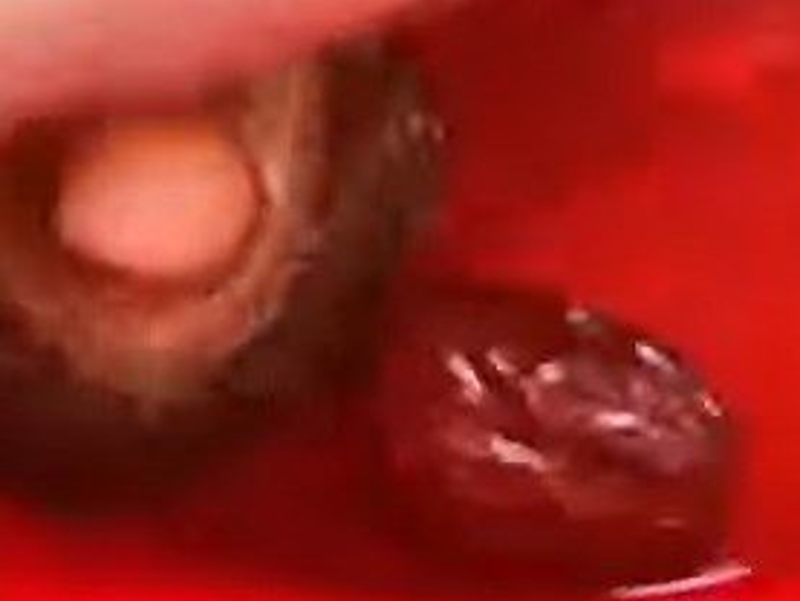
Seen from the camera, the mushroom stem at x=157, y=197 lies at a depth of 49 centimeters.
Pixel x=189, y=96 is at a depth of 49 centimeters.
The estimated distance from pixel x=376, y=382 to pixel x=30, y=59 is 6 centimeters.
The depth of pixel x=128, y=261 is 49 centimeters.
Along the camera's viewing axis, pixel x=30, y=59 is 48 centimeters out.
